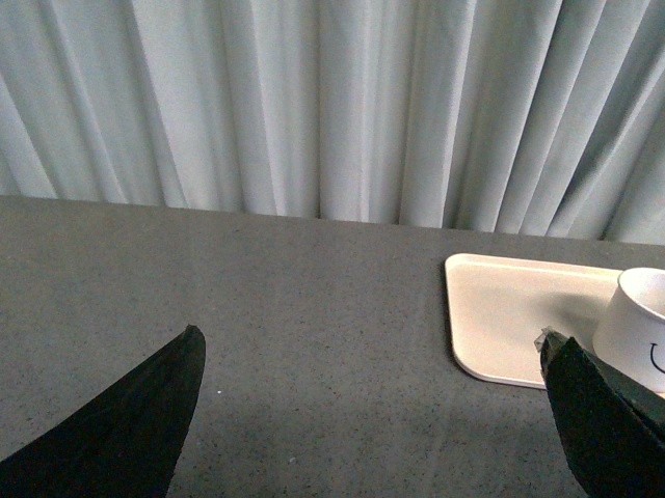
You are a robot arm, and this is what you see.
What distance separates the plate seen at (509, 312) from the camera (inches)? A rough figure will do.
Roughly 19 inches
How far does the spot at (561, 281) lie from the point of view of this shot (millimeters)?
Roughly 539 millimeters
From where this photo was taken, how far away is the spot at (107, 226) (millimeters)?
Roughly 654 millimeters
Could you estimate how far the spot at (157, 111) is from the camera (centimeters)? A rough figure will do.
Roughly 59 centimeters
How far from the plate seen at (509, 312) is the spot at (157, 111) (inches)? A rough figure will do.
Roughly 21 inches
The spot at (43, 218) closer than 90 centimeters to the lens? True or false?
True
